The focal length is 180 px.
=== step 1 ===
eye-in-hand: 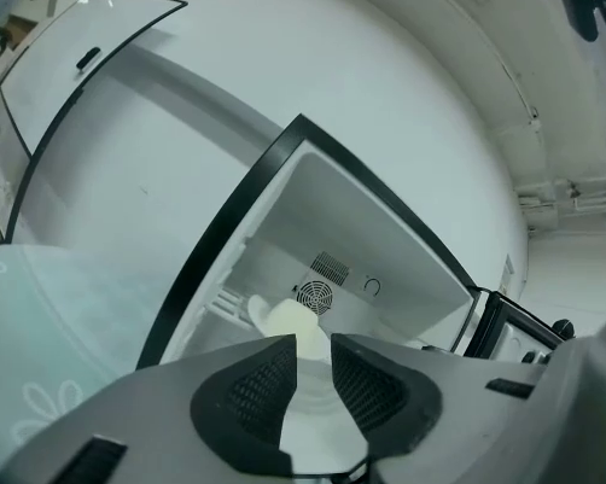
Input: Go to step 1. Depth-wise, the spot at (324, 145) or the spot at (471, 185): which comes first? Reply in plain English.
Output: In the comparison between the spot at (324, 145) and the spot at (471, 185), the closer to the camera is the spot at (324, 145).
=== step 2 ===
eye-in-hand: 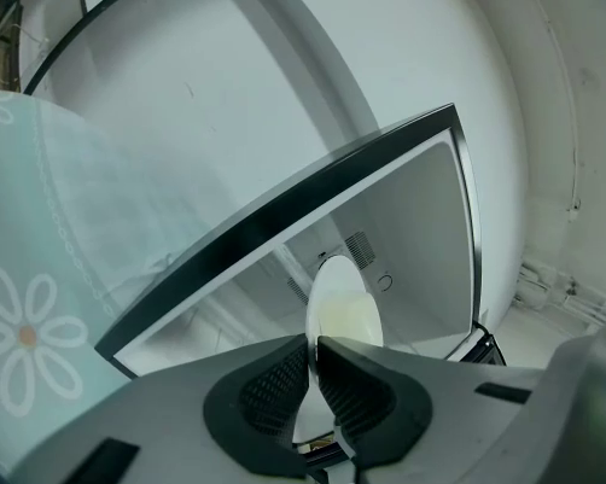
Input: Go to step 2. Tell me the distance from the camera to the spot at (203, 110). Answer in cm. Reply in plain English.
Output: The distance between the lens and the spot at (203, 110) is 55.5 cm.
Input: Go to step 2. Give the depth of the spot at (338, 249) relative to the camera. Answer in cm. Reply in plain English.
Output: The picture puts the spot at (338, 249) at a depth of 37.3 cm.
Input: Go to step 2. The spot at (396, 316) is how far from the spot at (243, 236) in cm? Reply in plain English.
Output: As the crow flies, the spot at (243, 236) to the spot at (396, 316) is 41.8 cm.
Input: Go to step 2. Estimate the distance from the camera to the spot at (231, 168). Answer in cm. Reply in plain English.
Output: The depth of the spot at (231, 168) is 64.0 cm.
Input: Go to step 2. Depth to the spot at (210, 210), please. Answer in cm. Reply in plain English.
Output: Along the camera's viewing axis, the spot at (210, 210) is 66.3 cm out.
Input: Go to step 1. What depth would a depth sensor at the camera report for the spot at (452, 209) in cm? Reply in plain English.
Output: The distance from the camera to the spot at (452, 209) is 89.3 cm.
